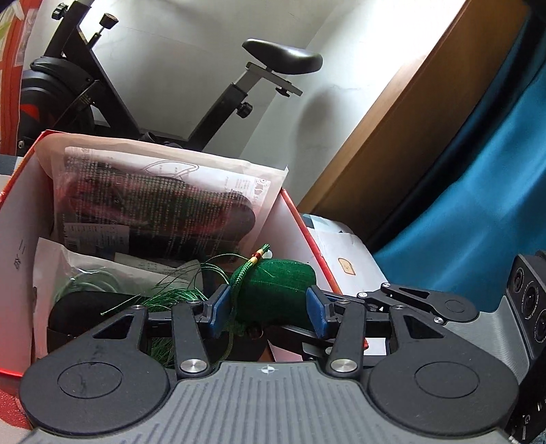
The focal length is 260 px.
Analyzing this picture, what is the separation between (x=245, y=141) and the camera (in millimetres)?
1129

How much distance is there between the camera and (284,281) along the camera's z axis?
0.143m

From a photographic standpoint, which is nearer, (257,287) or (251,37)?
(257,287)

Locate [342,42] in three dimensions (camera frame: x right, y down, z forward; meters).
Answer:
(0.254, -0.653, 0.683)

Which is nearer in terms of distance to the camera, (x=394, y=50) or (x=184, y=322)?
(x=184, y=322)

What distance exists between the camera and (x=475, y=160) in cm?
40.3

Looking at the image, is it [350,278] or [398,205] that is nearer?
[350,278]

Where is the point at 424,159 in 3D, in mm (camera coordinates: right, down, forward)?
(469, -215, 649)

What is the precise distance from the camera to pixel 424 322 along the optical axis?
0.073 m

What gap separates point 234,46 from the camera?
78.9cm

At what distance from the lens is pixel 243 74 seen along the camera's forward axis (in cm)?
65.1

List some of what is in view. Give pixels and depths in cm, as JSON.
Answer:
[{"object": "green pouch", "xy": [281, 287], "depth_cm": 13.9}, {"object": "plastic bag", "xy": [153, 198], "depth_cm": 22.2}, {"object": "box", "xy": [304, 234], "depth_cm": 28.3}]

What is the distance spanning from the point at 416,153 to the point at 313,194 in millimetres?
337

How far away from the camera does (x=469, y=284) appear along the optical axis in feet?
1.252

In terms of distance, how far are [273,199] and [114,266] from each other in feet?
0.602

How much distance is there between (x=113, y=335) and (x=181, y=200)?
0.181 meters

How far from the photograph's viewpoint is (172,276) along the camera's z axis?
0.220m

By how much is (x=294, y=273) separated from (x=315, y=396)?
0.103 metres
